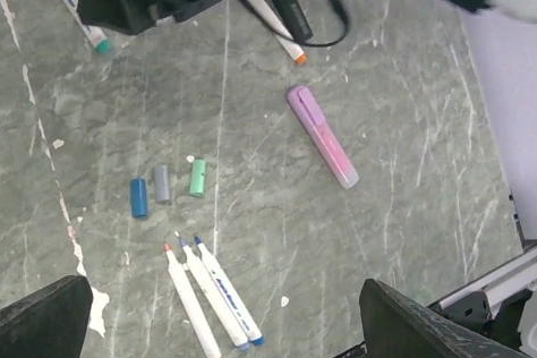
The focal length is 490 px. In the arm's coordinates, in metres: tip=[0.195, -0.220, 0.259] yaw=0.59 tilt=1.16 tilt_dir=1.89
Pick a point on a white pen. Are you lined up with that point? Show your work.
White pen: pixel (184, 288)
Spot straight below the gripper: (54, 307)
Error right in the picture: about 0.101 m
Error up in the picture: about 0.019 m
Picture right, in the arm's axes = (cos(yaw), sin(yaw)) = (cos(0.59), sin(0.59)) = (0.831, 0.556)
Picture up, in the arm's axes = (-sin(yaw), cos(yaw)) = (-0.556, 0.831)
Move = error right * picture right + error up * picture up = 0.101 * (0.831, 0.556) + 0.019 * (-0.556, 0.831) = (0.073, 0.072) m
New position = tip + move = (0.195, -0.220) + (0.073, 0.072) = (0.268, -0.148) m
Length of the move = sqrt(0.073^2 + 0.072^2) = 0.103 m
Lined up (within 0.02 m)? 0.103 >= 0.02, so no
